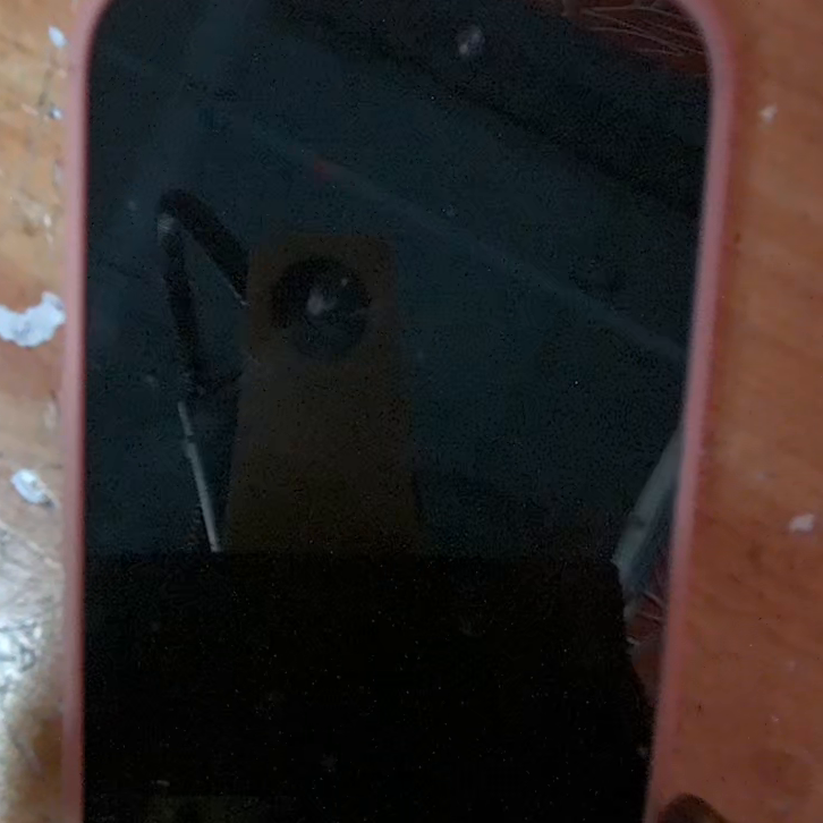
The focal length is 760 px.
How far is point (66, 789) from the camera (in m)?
0.101
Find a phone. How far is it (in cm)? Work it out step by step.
Location: (397, 150)
Opposite edges: (69, 518), (688, 536)
Size in the image = sqrt((688 - 69)^2 + (536 - 518)^2) = 619 px
Physical size ≈ 7.9 cm
Distance = focal length * physical size / size in the image = 760 * 7.9 / 619 = 9.7 cm
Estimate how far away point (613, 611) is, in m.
0.098
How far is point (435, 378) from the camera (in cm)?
9.5
